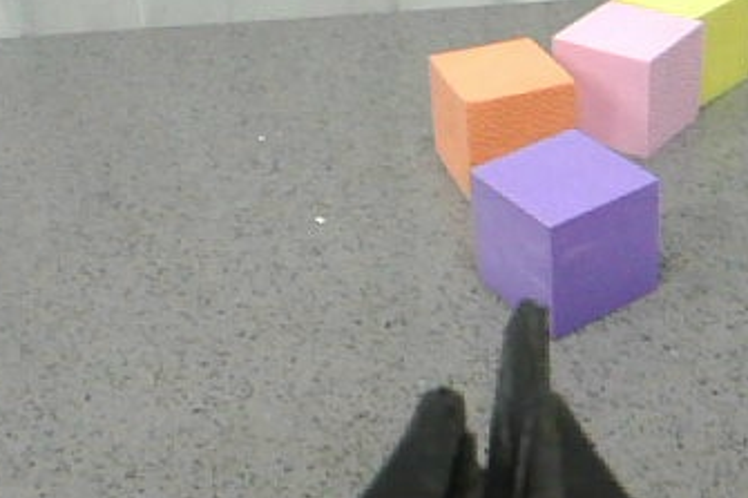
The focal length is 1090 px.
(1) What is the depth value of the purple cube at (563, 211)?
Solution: 447 millimeters
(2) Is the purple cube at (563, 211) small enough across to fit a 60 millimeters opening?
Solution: No
